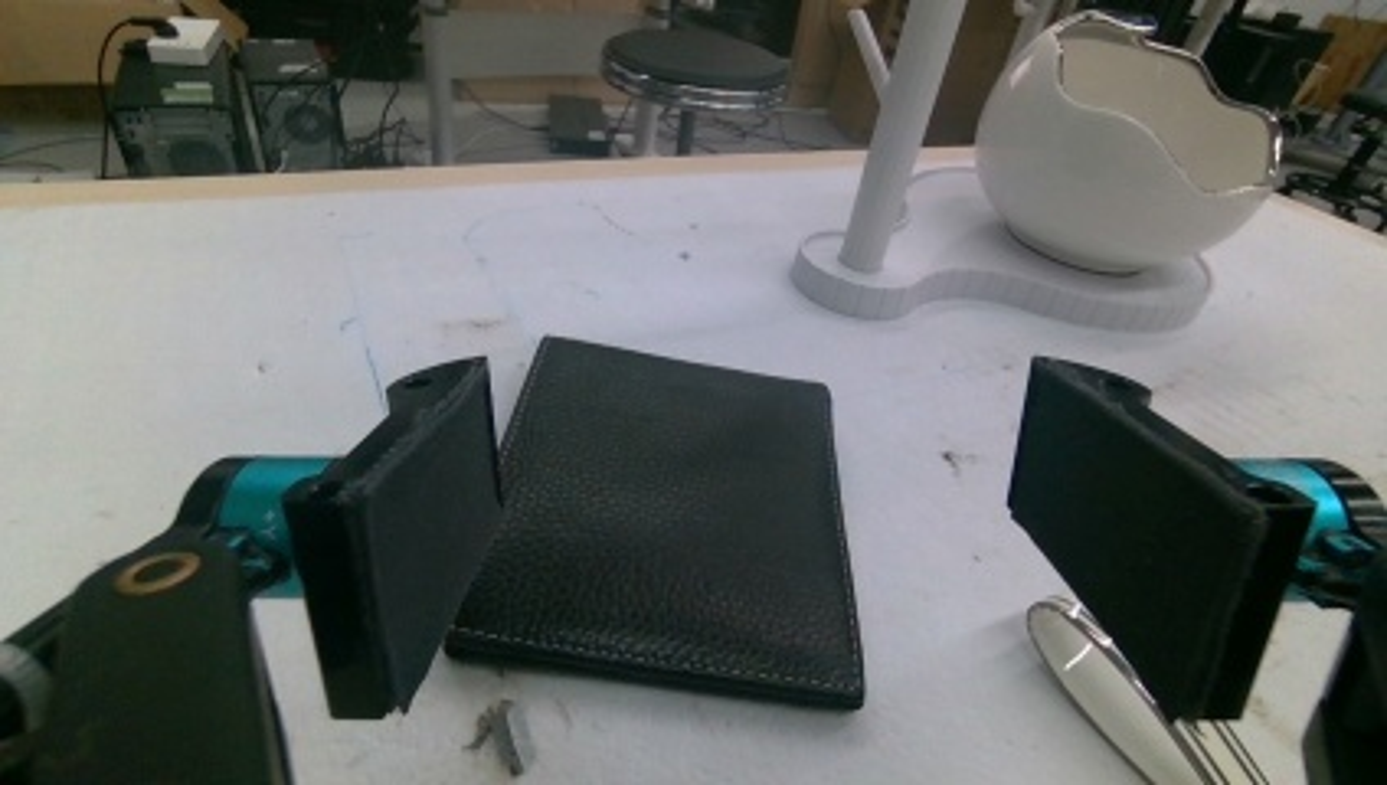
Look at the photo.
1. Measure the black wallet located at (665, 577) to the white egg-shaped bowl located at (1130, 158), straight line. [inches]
approximately 10.7 in
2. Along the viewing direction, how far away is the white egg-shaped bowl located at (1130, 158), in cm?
approximately 30.1 cm
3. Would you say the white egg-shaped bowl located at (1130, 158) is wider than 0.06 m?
yep
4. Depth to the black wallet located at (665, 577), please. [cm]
approximately 17.9 cm
